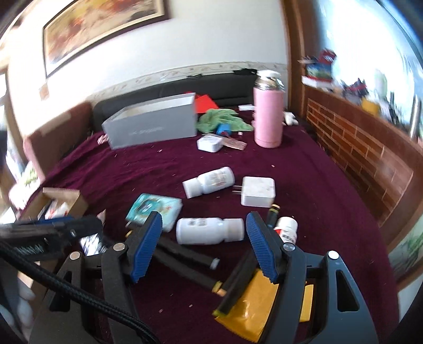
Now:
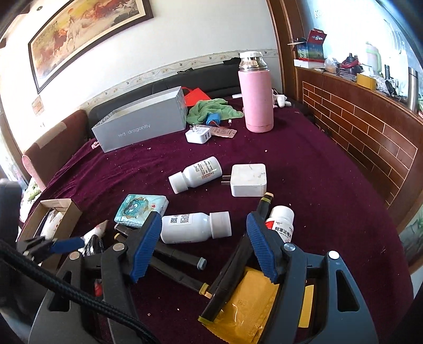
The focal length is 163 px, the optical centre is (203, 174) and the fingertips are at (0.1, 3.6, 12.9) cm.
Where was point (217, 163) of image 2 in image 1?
[231, 173]
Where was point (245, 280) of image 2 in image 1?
[255, 279]
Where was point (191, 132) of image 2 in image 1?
[203, 140]
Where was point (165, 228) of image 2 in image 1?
[182, 229]
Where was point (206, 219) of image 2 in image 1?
[220, 224]
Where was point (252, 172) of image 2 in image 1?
[262, 184]
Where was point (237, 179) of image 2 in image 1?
[248, 190]
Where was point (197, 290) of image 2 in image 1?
[210, 288]
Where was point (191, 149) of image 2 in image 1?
[202, 156]
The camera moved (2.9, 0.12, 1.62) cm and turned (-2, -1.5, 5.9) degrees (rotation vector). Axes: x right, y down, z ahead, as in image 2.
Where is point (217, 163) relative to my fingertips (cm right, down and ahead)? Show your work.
Same point in image 1: (231, 173)
Lens distortion: small
Corrected for the turn = (231, 173) rotated by (2, 1.5, -5.9) degrees = (235, 164)
Shift in x = 235 - 217 = 18 px
Pixels from centre = 235 - 203 = 32 px
Depth = (focal length * move right - pixels from centre * move ahead) / shift = (163 * 2.9 - 32 * 1.62) / 18 = (472.7 - 51.84) / 18 = 420.86 / 18 = 23.4 cm
Right of the camera = (x - centre x) * depth / focal length = (217 - 203) * 23.4 / 163 = 2.0 cm
Down from the camera = (y - centre y) * depth / focal length = (163 - 174) * 23.4 / 163 = -1.6 cm
From the fingertips = (right, down, depth) - fingertips = (2.0, -1.6, 23.4) - (0.1, 3.6, 12.9) = (1.9, -5.2, 10.5) cm
Would closing now pinch that exact spot? no
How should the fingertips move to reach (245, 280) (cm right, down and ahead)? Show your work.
Same point in image 1: (255, 279)
Lens distortion: too large to triangulate
Depth ≈ 11.4 cm
Right of the camera ≈ 3.6 cm
Down from the camera ≈ 9.1 cm
From the fingertips = (right, down, depth) - fingertips = (3.6, 9.1, 11.4) - (0.1, 3.6, 12.9) = (3.5, 5.5, -1.5) cm
Would closing now pinch that exact spot? no
